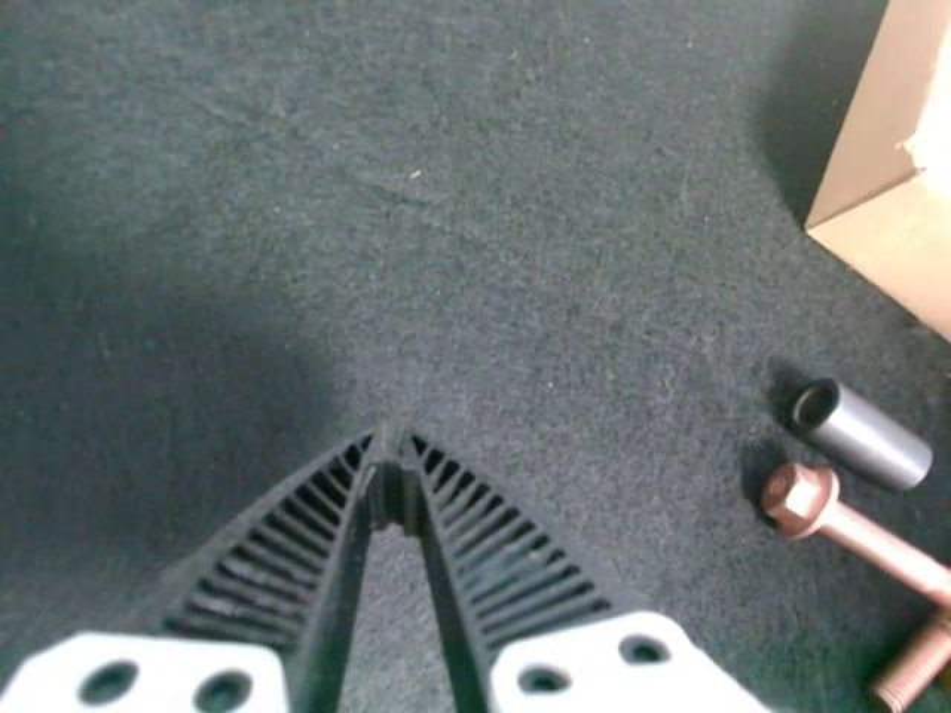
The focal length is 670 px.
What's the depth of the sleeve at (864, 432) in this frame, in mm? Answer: ~169 millimetres
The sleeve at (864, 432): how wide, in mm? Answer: ~16 millimetres
